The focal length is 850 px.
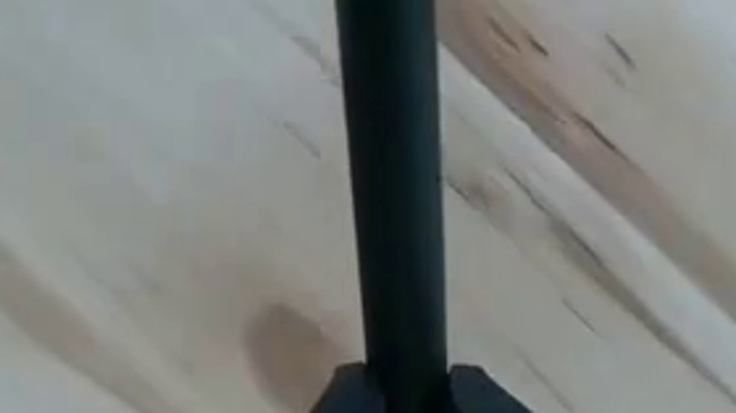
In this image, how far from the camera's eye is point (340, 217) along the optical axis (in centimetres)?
16.8

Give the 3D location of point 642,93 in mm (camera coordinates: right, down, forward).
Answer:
(52, -21, 165)

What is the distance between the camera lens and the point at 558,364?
169 mm

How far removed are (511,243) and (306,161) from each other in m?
0.043

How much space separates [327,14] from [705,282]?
90 mm

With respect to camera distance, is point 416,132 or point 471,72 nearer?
point 416,132

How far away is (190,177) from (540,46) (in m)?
0.072

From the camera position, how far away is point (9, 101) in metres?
0.168

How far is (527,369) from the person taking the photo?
6.68 inches

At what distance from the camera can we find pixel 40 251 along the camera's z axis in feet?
0.558

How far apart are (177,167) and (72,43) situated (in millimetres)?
31

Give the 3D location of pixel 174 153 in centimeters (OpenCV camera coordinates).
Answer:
(-3.8, -1.0, 16.8)

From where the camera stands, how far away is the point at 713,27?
6.46 inches

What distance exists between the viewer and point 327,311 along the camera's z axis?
17.0 cm

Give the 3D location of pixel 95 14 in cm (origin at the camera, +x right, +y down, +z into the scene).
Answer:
(-5.3, -3.7, 16.6)

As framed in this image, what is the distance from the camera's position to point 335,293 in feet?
0.556

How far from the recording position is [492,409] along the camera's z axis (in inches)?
3.65

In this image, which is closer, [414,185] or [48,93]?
[414,185]

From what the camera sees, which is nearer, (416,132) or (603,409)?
(416,132)

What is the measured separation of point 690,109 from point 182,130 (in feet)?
0.320
